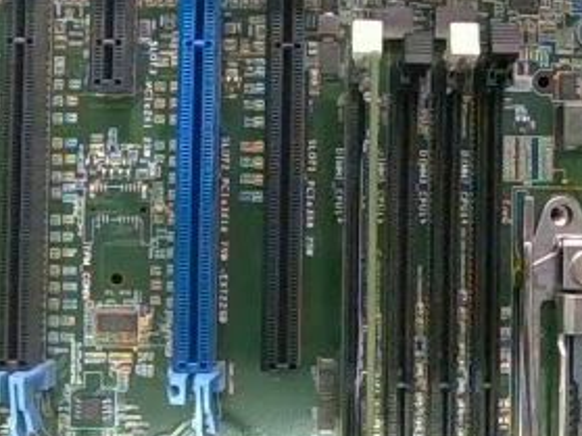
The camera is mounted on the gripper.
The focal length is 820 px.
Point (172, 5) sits 20 cm from the camera.
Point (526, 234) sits 20 cm from the camera.
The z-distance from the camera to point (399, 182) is 20 cm.
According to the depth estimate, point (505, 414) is 20 cm from the camera.
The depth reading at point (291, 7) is 20 cm.
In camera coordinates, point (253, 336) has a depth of 20 cm.
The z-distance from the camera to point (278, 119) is 20 cm.
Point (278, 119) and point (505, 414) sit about 9 cm from each other.
